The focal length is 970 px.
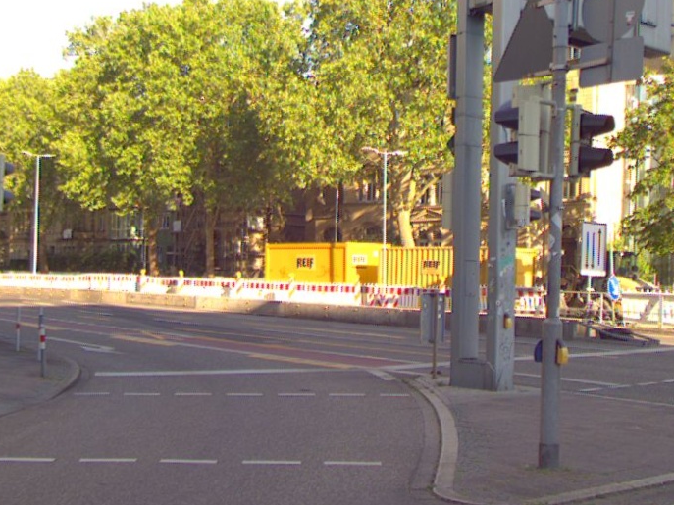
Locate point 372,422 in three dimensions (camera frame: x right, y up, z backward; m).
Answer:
(0.37, -1.75, -10.36)

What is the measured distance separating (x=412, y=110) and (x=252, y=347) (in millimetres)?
31935

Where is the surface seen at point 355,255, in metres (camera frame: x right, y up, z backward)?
(0.74, -0.15, -41.29)

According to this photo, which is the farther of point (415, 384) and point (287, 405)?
point (415, 384)

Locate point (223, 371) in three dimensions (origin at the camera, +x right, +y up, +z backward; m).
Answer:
(-1.84, -1.85, -15.67)

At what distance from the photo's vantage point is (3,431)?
31.2ft

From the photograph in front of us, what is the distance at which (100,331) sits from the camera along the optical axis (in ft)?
79.6

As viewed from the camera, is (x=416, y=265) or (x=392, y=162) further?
(x=392, y=162)

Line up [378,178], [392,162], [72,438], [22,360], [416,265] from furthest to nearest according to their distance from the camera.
[378,178]
[392,162]
[416,265]
[22,360]
[72,438]

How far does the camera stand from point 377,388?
43.9ft

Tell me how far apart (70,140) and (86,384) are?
59.9 metres

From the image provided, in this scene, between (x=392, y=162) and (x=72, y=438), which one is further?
(x=392, y=162)

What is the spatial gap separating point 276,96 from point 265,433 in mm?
42270

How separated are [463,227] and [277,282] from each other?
2991 cm

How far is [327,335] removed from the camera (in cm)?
2387

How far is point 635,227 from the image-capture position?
4909 centimetres

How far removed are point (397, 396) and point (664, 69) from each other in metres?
39.0

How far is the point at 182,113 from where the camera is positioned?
64.8 metres

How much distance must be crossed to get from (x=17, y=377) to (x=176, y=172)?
5237 centimetres

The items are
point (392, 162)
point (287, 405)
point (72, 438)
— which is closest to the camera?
point (72, 438)

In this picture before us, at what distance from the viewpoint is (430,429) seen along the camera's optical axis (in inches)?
398

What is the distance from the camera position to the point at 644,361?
1794cm

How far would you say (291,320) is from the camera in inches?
1188
